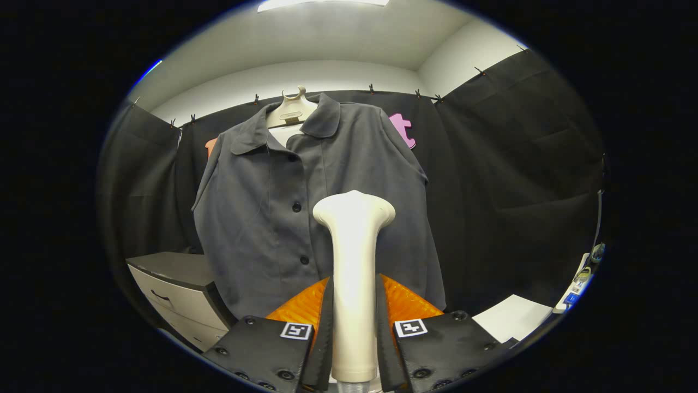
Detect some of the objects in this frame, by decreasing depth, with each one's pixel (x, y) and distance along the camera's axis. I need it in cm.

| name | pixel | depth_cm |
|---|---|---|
| pink letter | [400, 124] | 101.8 |
| black curtain | [444, 198] | 100.2 |
| beige clothes hanger | [296, 109] | 34.1 |
| dark gray button shirt | [262, 242] | 26.8 |

